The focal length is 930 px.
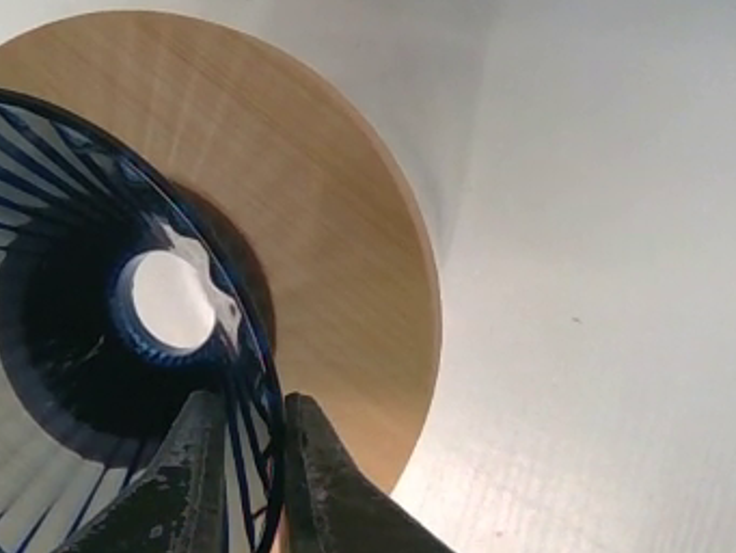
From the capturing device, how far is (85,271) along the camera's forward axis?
0.610ft

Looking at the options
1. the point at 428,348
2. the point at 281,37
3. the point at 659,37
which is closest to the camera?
the point at 428,348

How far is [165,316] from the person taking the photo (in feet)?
0.647

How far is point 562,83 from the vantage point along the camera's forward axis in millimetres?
297

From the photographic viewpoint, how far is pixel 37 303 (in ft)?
0.607

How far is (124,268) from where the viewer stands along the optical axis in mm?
190

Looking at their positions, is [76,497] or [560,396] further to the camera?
[560,396]

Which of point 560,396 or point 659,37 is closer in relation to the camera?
point 659,37

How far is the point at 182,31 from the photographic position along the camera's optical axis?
16.5cm

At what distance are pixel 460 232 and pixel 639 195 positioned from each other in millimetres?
56

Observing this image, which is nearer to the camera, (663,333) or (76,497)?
(76,497)

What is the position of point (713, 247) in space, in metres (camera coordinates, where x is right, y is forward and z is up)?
(0.104, 0.296, 0.009)

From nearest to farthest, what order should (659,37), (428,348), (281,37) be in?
(428,348), (659,37), (281,37)

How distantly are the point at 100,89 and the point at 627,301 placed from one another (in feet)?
0.628

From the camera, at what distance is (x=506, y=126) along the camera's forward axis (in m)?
0.302

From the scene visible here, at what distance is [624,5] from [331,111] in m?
0.160

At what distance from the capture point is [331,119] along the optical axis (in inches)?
6.47

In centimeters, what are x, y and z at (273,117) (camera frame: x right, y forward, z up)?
(-1.7, 16.5, 2.8)

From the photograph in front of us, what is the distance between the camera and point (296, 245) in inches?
6.63

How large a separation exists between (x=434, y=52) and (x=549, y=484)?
0.480 ft

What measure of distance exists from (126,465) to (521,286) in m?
0.160

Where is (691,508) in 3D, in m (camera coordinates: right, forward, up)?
(0.103, 0.308, -0.075)
